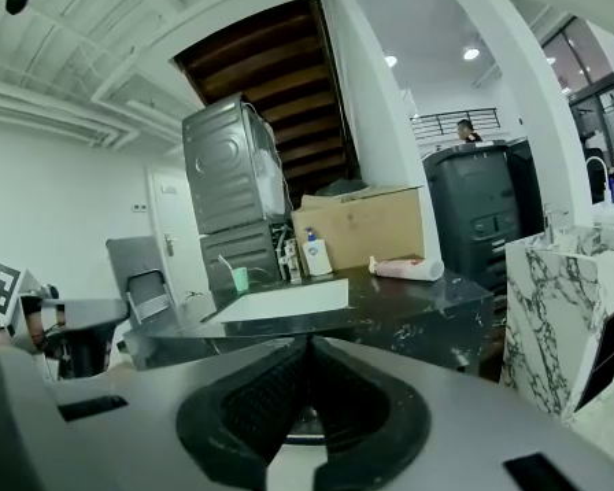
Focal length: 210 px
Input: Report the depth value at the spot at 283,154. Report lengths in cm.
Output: about 244.3 centimetres
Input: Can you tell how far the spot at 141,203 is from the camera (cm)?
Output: about 220.8 centimetres
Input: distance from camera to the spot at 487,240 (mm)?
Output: about 963 millimetres
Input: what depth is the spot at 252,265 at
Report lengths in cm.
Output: about 122.4 centimetres
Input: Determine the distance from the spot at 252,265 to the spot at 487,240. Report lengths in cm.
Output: about 138.9 centimetres
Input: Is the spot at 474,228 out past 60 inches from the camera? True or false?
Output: false
